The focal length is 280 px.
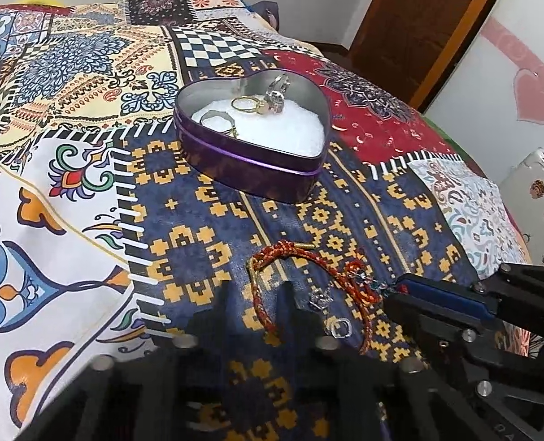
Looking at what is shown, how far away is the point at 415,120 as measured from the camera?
255mm

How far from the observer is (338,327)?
0.397 ft

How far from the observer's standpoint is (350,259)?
5.68 inches

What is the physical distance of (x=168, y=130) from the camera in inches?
7.00

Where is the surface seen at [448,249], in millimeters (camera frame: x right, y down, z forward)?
(117, 19, 155)

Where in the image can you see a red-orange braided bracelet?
(271,277)

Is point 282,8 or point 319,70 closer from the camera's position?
point 319,70

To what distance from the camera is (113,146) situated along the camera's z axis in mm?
155

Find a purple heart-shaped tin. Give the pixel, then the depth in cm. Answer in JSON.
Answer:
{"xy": [258, 160], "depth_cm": 13.7}

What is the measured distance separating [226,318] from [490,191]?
261mm

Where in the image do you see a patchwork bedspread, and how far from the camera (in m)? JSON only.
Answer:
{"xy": [33, 200], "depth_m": 0.105}

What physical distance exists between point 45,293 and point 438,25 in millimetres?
1971

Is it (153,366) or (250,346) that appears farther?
(250,346)

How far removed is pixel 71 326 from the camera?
0.083 m

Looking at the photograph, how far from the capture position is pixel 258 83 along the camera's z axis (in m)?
0.180

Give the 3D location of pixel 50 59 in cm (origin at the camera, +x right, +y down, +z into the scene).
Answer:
(-22.5, -16.8, 17.7)

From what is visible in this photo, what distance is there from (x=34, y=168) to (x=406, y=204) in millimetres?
236

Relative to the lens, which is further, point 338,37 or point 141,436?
point 338,37

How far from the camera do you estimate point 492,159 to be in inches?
31.00

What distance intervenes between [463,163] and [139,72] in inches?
13.15
